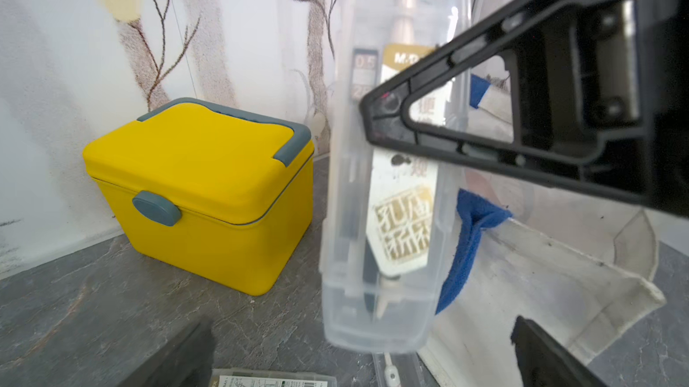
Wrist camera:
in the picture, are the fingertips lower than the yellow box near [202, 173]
Yes.
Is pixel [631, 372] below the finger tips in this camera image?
Yes.
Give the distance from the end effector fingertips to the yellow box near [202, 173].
Approx. 0.251 m.
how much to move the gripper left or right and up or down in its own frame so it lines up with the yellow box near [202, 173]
Left by 0.157 m, down by 0.051 m.
